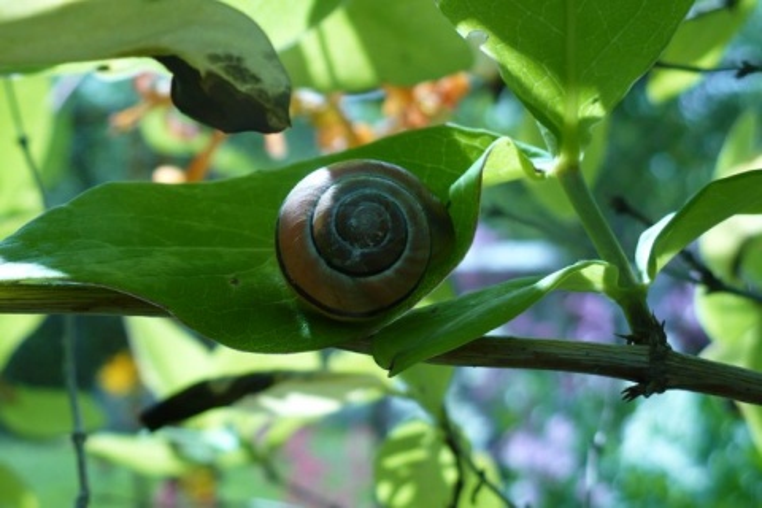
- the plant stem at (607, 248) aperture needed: 0.3 centimeters
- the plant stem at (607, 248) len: 2.5 centimeters
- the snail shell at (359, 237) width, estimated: 2.1 centimeters
